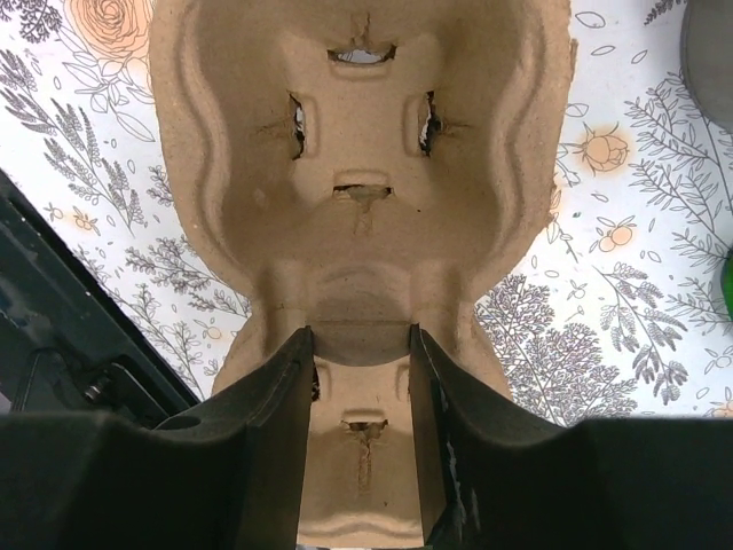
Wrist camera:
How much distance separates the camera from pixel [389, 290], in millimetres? 143 millimetres
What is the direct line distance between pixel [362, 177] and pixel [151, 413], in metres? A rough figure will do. 0.25 metres
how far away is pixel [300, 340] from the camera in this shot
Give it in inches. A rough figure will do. 5 inches
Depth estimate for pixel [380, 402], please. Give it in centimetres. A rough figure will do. 21 centimetres
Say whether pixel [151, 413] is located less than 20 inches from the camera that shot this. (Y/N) Y
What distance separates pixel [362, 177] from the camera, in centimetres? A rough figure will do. 16 centimetres
